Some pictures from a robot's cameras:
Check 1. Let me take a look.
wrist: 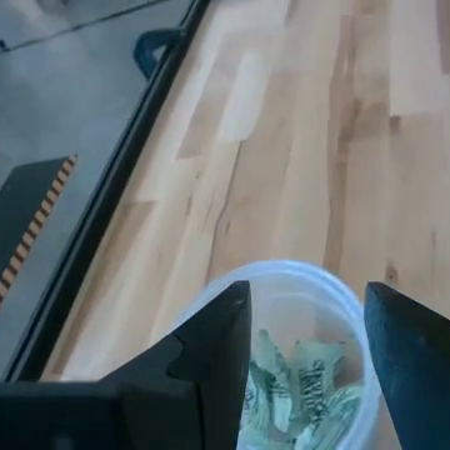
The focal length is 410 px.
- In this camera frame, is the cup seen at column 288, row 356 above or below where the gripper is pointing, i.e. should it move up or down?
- Down
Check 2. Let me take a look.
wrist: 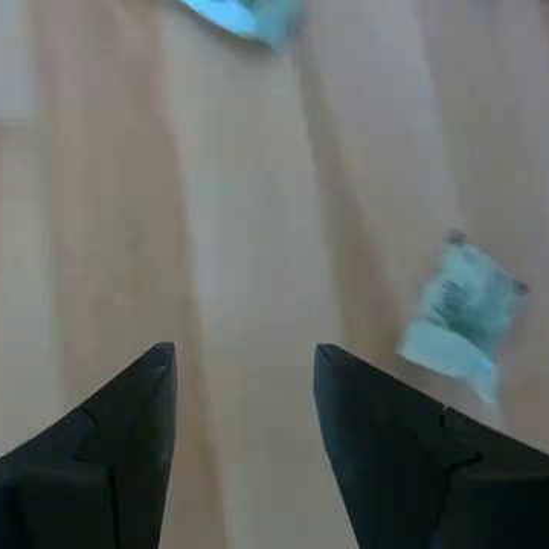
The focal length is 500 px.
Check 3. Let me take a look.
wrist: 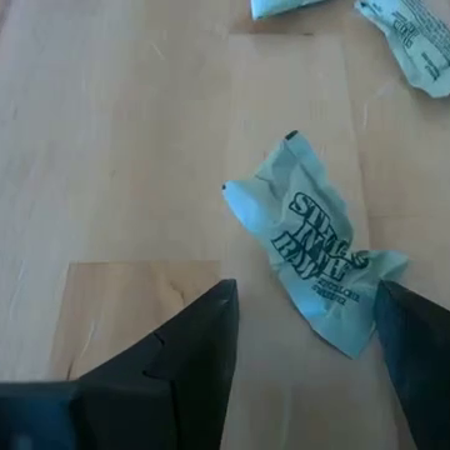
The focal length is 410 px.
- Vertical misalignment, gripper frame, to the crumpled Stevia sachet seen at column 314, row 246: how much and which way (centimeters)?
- Up by 1.5 centimetres
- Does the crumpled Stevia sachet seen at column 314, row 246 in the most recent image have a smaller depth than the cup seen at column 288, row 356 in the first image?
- Yes
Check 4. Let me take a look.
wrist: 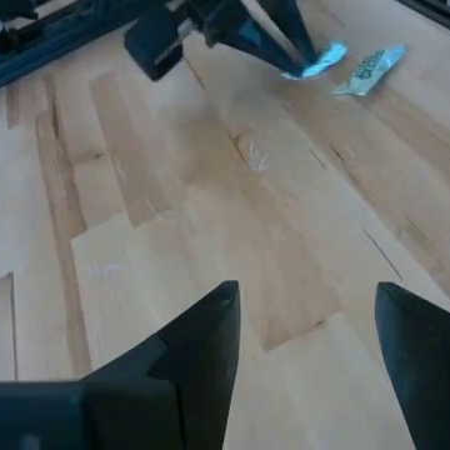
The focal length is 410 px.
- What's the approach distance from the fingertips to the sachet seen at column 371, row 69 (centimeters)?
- 21.0 centimetres
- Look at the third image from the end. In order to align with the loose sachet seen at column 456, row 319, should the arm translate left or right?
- Right
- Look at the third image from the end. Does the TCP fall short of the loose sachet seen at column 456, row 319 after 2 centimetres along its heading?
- Yes
